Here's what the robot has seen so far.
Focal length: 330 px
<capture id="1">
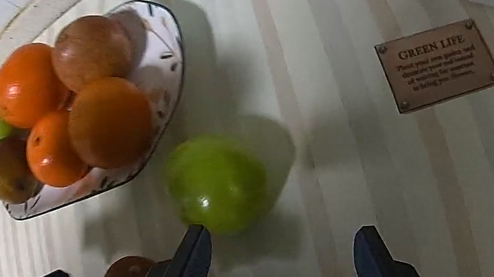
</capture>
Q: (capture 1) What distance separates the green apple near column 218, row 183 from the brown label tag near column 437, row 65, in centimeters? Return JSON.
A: {"value_cm": 14.5}
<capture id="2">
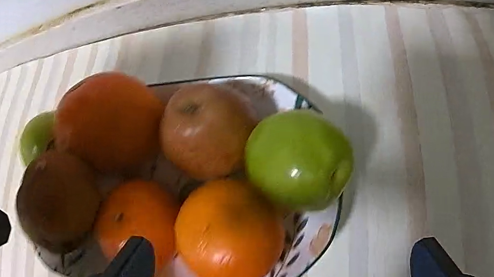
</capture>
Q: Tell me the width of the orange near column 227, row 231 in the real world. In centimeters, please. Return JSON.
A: {"value_cm": 6.0}
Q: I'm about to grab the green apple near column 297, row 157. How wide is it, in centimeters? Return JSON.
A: {"value_cm": 5.7}
